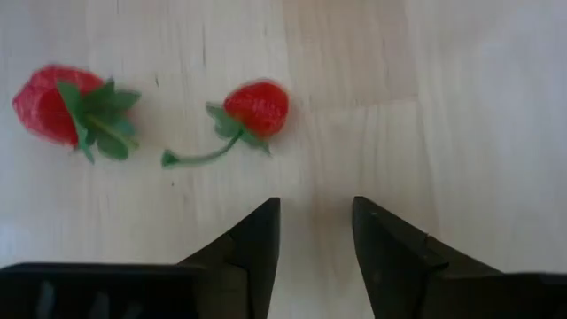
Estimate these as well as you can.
Input: side-to-side offset of the red strawberry @ column 40, row 107 from fingertips
I need it in inches. Roughly is fine.
Output: Left 4 inches
Input: wrist view, fingers at the red strawberry @ column 40, row 107, up or down?
Output: Up
